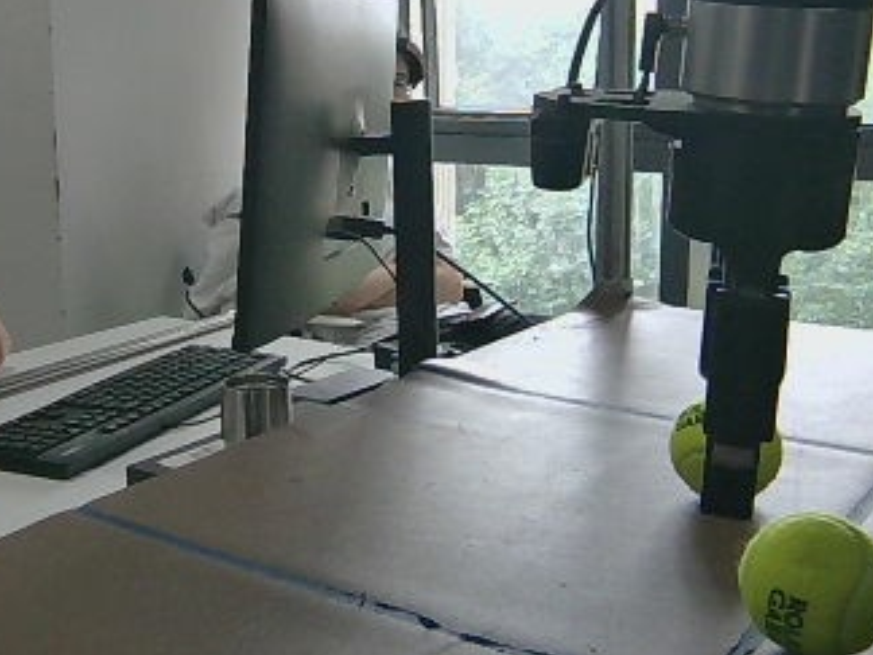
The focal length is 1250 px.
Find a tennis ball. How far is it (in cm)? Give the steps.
Pixel: (812, 575)
Edges: (768, 636), (869, 535)
Span in the image = √((869 − 768)² + (636 − 535)²) = 143 px
True span ≈ 6.5 cm
Depth = focal length × true span / span in the image = 1250 × 6.5 / 143 = 56.8 cm
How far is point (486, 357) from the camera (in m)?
1.17
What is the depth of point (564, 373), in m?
1.10
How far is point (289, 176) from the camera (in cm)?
110.1
